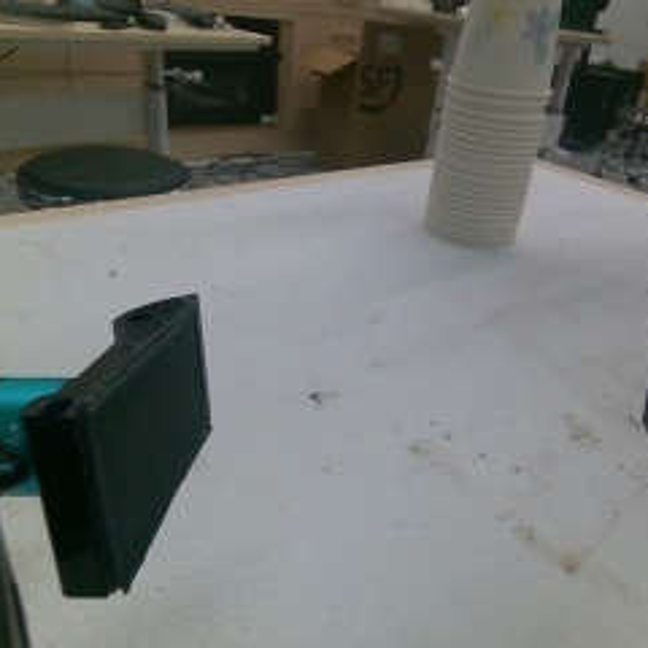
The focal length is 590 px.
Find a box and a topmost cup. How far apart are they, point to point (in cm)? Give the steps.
Box: at (376, 82), depth ≈ 262.9 cm
Topmost cup: at (508, 44), depth ≈ 36.9 cm
Gap across the image ≈ 91.1 cm
Depth gap = 262.9 - 36.9 = 226.0 cm
Total distance = √(gap across the image² + depth gap²) = √(91.1² + 226.0²) = 243.7 cm
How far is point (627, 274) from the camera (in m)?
0.43
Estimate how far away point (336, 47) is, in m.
2.90
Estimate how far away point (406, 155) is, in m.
2.85
